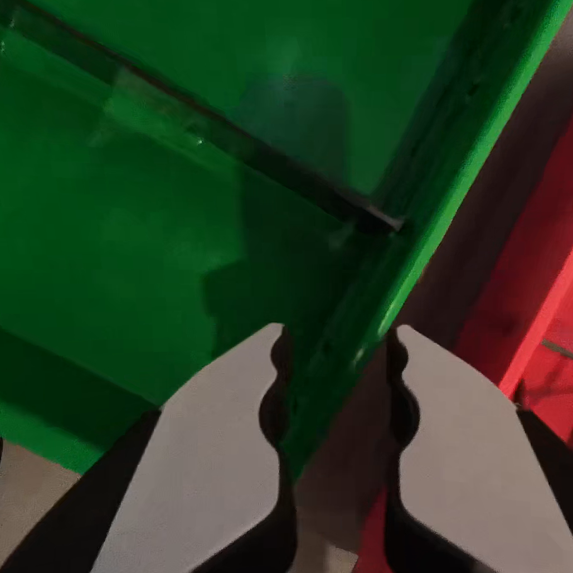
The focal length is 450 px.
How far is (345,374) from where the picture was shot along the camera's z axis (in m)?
0.131

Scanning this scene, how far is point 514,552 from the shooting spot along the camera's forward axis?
0.057 metres

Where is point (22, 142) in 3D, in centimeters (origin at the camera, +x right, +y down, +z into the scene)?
(-11.9, -6.2, 24.2)

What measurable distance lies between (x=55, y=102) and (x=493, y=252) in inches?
8.52

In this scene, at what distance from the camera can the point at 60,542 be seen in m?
0.068

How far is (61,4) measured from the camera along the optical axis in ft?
0.779

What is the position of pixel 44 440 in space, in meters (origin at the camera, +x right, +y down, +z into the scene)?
(-0.096, 0.065, 0.191)

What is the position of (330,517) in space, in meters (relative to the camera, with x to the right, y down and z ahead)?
(0.026, 0.128, 0.229)

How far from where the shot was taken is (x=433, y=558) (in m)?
0.061

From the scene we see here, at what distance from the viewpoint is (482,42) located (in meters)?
0.191

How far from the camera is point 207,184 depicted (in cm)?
23.2

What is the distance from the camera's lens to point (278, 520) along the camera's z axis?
0.068m

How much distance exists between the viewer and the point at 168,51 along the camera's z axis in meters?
0.232
